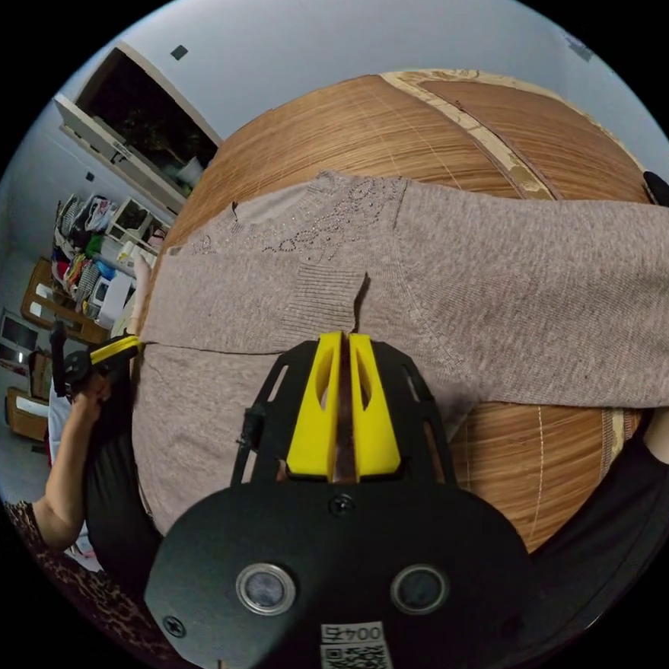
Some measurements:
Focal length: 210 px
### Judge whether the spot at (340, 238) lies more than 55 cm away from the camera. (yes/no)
No.

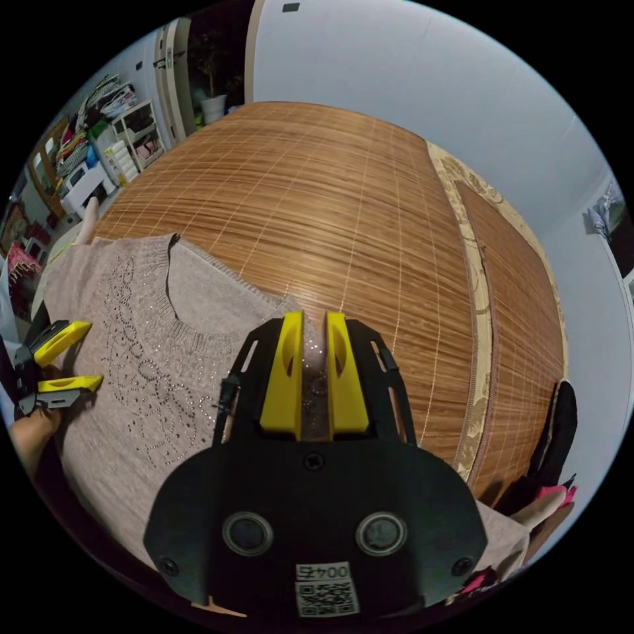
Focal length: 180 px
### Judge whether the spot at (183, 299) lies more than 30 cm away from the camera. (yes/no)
No.

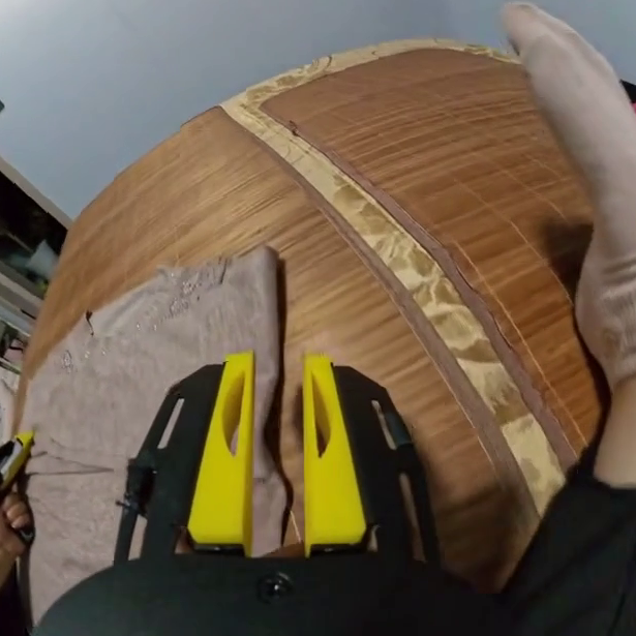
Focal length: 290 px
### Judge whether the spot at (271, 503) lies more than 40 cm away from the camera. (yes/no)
No.

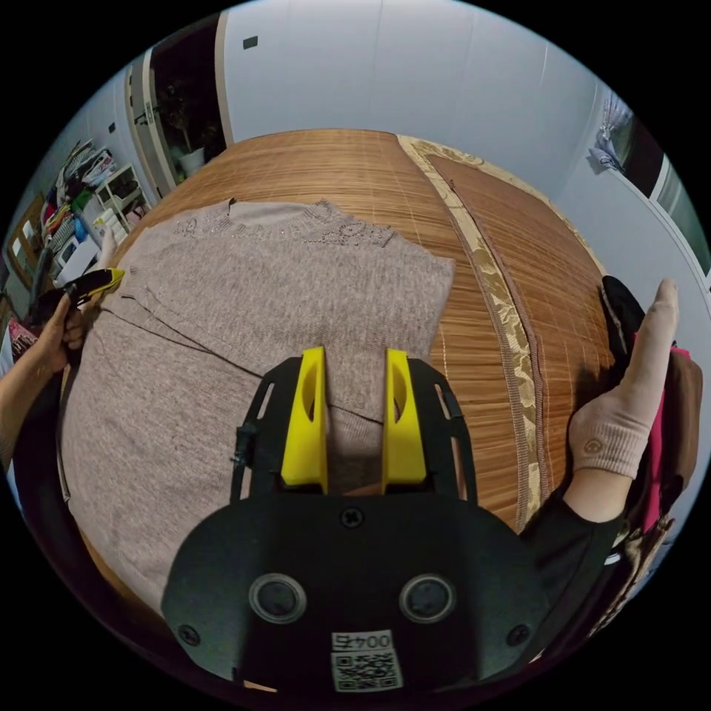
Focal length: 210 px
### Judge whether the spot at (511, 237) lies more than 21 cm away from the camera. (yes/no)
Yes.

